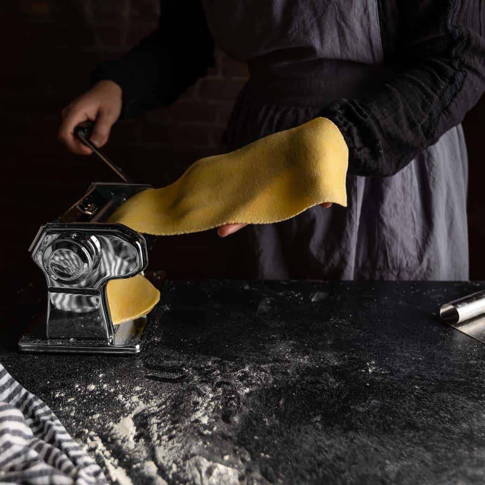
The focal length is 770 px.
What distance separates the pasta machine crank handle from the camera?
~47.7 in

